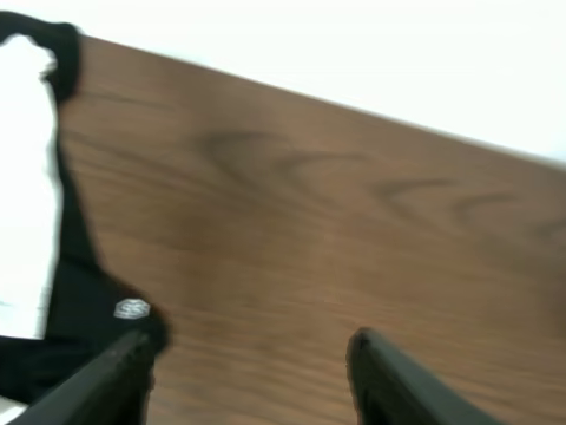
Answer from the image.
**Question:** Estimate how far the black garment located at (25, 366) sits to the left or right of the gripper tips.
**Answer:** Left 15.7 centimeters

**Question:** How far in the gripper's pointing direction does the small white logo located at (132, 308) lie beyond the fingertips?
**Answer:** Roughly 16.6 centimeters

**Question:** The small white logo located at (132, 308), left or right of the fingertips, and how much?
**Answer:** Left 9.3 centimeters

**Question:** The black garment located at (25, 366): does the gripper go up or down in its camera picture to point straight at it?
**Answer:** Down

**Question:** How far is the black garment located at (25, 366) from me, looking through this camera?
**Answer:** Roughly 26.4 centimeters

